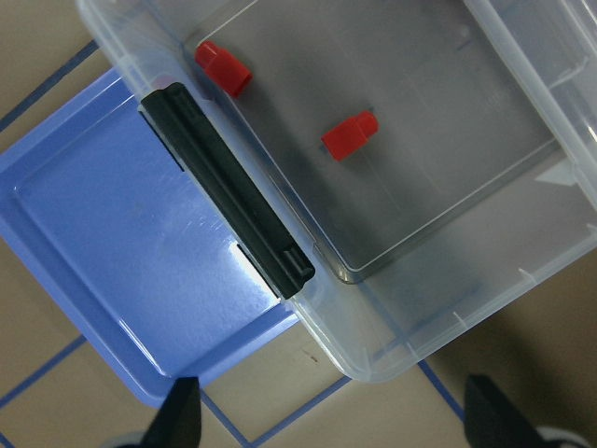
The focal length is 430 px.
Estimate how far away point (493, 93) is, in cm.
47.2
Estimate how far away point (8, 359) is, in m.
0.521
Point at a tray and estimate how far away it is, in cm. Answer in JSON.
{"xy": [122, 251], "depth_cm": 49.9}
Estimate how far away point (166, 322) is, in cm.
51.5
